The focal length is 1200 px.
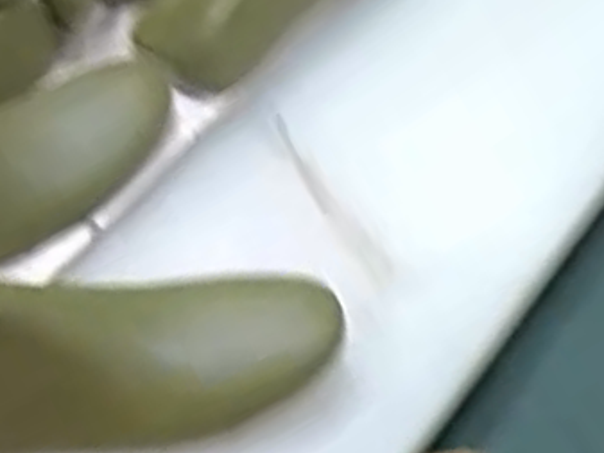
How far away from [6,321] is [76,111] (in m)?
0.20

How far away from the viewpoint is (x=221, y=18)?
76.6 centimetres

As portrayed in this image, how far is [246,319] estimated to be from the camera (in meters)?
0.62

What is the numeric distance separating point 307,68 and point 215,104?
6.8 cm

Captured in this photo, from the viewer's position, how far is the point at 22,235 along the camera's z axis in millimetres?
703

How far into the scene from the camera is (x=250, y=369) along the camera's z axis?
62.8 centimetres

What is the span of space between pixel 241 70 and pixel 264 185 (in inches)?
3.47

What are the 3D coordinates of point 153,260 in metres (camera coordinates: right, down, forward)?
(-0.088, 0.020, 0.711)

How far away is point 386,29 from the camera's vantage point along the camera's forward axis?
812mm

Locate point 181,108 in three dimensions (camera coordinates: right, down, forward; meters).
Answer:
(-0.077, -0.075, 0.768)

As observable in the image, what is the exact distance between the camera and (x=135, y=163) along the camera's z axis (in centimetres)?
73.6

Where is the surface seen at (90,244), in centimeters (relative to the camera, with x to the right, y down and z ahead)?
(-12.5, 1.1, 70.8)

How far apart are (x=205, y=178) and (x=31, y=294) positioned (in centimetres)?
19.3

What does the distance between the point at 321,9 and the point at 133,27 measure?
0.13m

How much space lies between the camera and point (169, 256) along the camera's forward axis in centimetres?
71.3

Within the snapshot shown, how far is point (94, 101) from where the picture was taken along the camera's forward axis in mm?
747

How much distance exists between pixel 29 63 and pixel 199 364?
260 millimetres

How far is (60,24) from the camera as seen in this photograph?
2.604 ft
